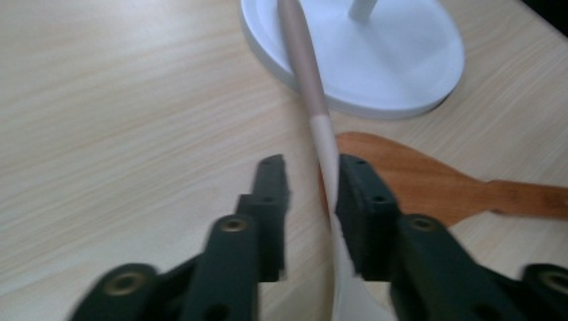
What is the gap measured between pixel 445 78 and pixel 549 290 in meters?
0.227

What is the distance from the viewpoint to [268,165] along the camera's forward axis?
0.353 feet

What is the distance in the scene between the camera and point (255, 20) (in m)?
0.227

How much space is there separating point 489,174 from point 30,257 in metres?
0.293

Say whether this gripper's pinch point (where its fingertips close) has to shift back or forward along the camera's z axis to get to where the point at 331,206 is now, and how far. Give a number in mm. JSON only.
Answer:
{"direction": "forward", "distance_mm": 52}

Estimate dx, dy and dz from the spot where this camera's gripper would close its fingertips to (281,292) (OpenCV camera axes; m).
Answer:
(-0.011, 0.062, 0.040)

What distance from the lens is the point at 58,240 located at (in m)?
0.143

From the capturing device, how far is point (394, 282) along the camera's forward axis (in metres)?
0.074

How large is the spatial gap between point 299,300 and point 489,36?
33.0 centimetres

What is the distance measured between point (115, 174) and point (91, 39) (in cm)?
10.7

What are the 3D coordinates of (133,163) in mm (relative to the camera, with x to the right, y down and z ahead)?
(-88, 2, 168)

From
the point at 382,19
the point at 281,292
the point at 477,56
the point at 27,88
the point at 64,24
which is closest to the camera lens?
the point at 281,292

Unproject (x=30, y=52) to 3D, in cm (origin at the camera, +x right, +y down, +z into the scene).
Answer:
(-16.4, -7.0, 18.6)

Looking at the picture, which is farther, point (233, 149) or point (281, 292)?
point (233, 149)

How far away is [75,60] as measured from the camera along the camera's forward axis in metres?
0.191

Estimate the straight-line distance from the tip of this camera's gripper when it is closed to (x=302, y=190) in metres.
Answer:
0.070

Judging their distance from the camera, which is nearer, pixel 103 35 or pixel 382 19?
pixel 103 35

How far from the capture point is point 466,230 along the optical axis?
194mm

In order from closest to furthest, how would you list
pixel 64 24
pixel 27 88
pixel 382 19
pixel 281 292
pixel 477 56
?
pixel 281 292, pixel 27 88, pixel 64 24, pixel 382 19, pixel 477 56

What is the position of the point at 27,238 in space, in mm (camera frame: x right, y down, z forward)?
(-125, 38, 141)

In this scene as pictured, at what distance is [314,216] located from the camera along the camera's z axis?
17.6 centimetres

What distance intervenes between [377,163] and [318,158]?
0.144 ft

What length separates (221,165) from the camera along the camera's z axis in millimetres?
179

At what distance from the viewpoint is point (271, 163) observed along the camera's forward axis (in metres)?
0.108

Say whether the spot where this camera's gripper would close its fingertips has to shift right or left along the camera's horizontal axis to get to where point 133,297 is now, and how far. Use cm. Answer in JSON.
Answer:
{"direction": "left", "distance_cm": 3.9}

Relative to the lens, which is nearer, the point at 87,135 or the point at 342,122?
the point at 87,135

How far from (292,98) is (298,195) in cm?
7.6
